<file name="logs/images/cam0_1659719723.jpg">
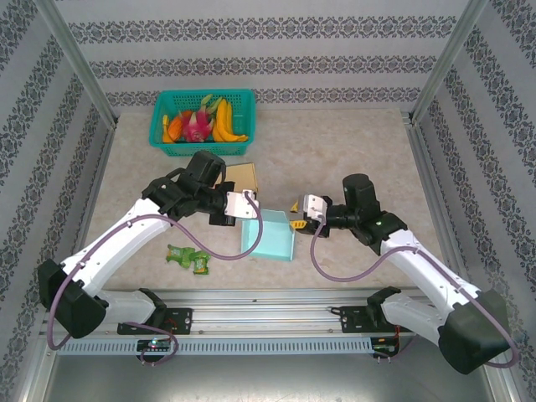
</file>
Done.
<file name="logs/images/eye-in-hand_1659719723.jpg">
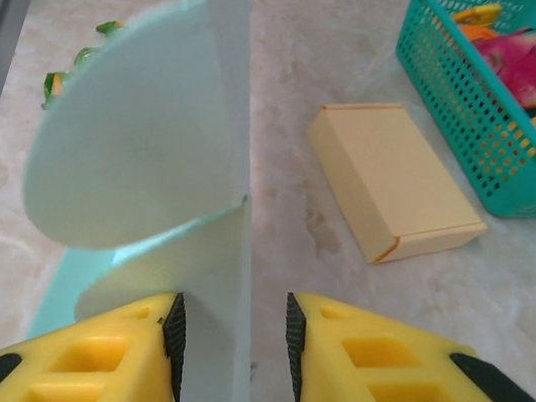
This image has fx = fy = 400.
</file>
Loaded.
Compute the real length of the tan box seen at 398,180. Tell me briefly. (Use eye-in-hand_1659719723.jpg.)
The maximum extent of the tan box seen at 398,180 is roughly 0.156 m.
